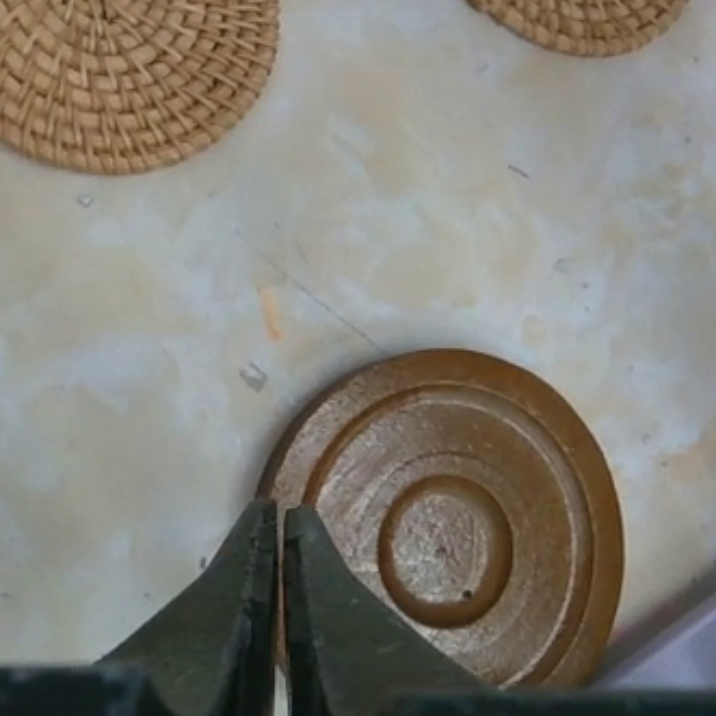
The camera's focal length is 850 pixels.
Is the gripper to the right or left of the wooden coaster near column 455, row 481 in the image? Answer: left
Moving the woven coaster near column 100, row 29 toward the wooden coaster near column 455, row 481: up or down, as seen in the picture? Answer: down
Compared with the wooden coaster near column 455, row 481, is the woven coaster near column 100, row 29 on the right or the left in the picture? Answer: left
